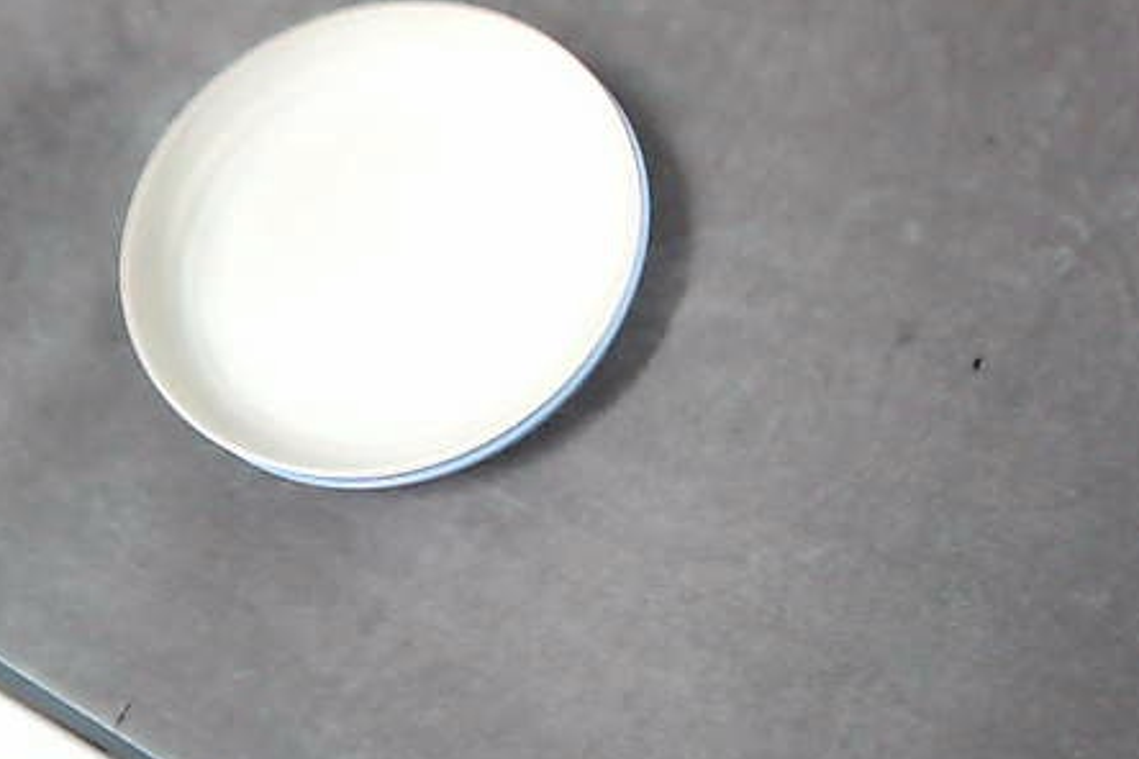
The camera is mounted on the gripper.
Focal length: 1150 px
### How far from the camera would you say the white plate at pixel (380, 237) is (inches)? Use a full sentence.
Relative to the camera, the white plate at pixel (380, 237) sits at a depth of 18.2 inches.

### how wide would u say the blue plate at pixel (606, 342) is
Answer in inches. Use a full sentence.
Measured across, the blue plate at pixel (606, 342) comes to 7.9 inches.

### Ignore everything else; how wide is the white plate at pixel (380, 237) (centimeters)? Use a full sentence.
From the image, the width of the white plate at pixel (380, 237) is estimated at 20.0 centimeters.

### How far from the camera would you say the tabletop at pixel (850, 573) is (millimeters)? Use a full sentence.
Along the camera's viewing axis, the tabletop at pixel (850, 573) is 378 millimeters out.

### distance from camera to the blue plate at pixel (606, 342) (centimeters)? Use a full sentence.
The depth of the blue plate at pixel (606, 342) is 40.1 centimeters.

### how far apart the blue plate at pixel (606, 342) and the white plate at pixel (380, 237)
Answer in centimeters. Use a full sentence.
The direct distance between the blue plate at pixel (606, 342) and the white plate at pixel (380, 237) works out to 11.6 centimeters.

